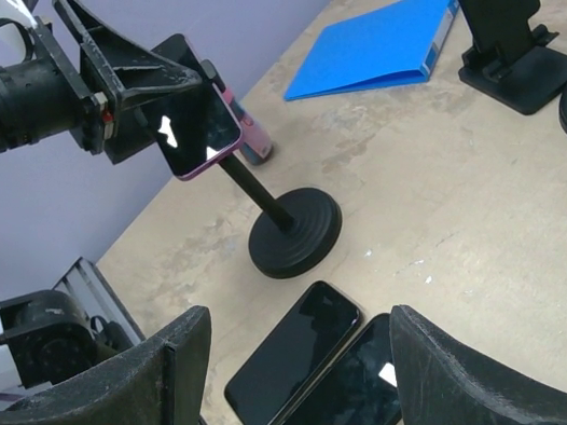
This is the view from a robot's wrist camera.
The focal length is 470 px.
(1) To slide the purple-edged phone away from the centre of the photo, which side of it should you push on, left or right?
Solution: Right
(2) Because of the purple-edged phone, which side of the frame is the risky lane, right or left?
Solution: Left
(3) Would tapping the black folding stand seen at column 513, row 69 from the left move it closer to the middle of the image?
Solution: No
